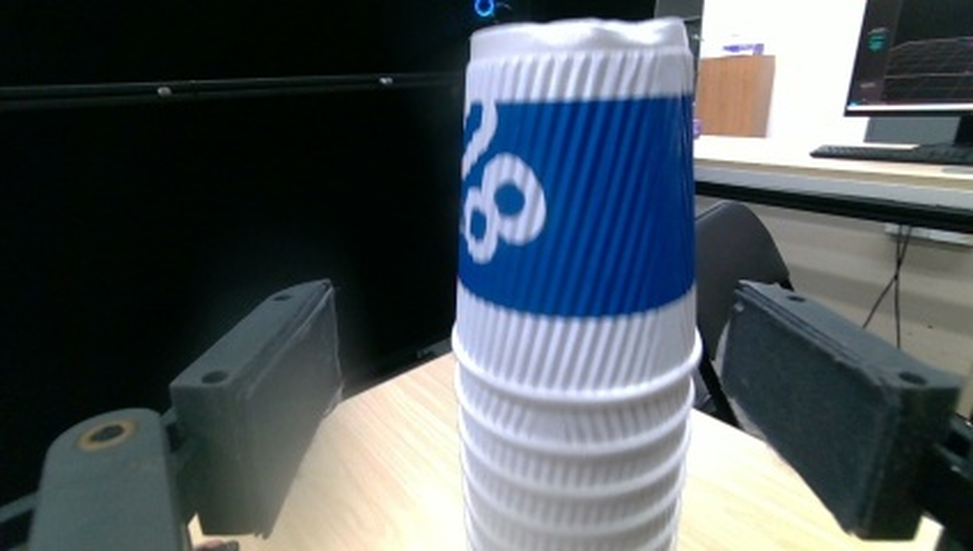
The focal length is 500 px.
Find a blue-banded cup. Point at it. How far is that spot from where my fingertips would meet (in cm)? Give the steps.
Where the fingertips would meet: at (524, 303), depth ≈ 11.2 cm
Blue-banded cup: at (574, 207), depth ≈ 12.1 cm
Forward = object depth - fingertip depth = 12.1 - 11.2 = 0.9 cm
Right of the fingertips ≈ 1.3 cm
Down from the fingertips ≈ -2.3 cm
Distance = √(forward² + right² + down²) = √(0.9² + 1.3² + (-2.3)²) = 2.8 cm
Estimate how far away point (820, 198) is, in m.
1.065
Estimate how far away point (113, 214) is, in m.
1.026
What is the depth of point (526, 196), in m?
0.125
